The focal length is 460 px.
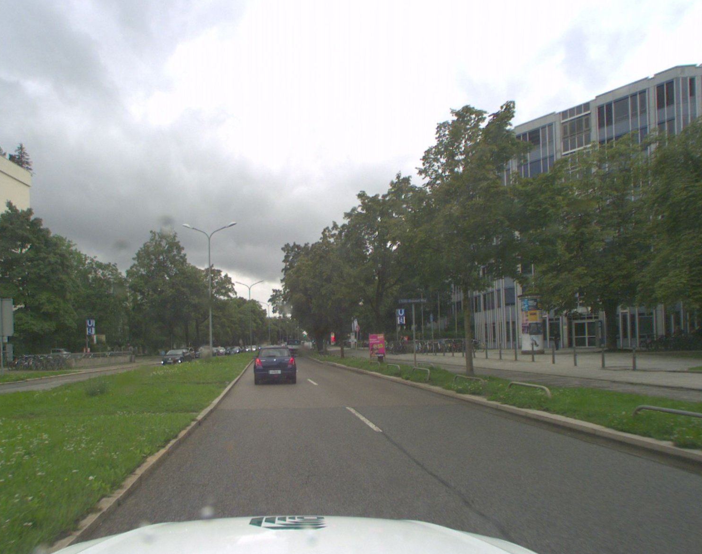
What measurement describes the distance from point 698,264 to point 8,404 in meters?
27.6

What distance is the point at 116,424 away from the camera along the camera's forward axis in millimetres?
6700

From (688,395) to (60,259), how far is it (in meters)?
46.0

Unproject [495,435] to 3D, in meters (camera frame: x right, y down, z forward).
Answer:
(2.31, 2.59, 7.66)

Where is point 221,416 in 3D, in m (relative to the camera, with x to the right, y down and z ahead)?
(-2.83, 2.97, 9.29)

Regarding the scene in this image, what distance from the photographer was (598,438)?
7555mm

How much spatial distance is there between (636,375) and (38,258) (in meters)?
44.1

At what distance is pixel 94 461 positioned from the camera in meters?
4.36

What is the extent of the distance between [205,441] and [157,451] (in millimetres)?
1189

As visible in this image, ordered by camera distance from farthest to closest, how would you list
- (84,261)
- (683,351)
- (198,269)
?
1. (198,269)
2. (84,261)
3. (683,351)

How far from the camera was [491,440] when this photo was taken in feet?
23.5

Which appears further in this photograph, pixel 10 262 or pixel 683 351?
pixel 10 262

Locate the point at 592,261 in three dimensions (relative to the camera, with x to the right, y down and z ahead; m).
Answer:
(15.33, -0.73, 33.17)

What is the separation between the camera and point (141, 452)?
202 inches

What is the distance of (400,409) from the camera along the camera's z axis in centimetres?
1057

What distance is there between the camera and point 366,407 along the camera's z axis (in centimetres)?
1071

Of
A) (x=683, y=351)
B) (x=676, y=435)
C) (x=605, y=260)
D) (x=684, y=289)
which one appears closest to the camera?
(x=676, y=435)

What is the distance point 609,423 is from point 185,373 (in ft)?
58.7

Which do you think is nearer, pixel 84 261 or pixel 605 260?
pixel 605 260

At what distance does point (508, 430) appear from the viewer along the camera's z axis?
8.04 meters

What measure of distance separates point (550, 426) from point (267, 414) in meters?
5.55

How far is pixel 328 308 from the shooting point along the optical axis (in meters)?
33.5

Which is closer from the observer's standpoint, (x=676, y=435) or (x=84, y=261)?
(x=676, y=435)
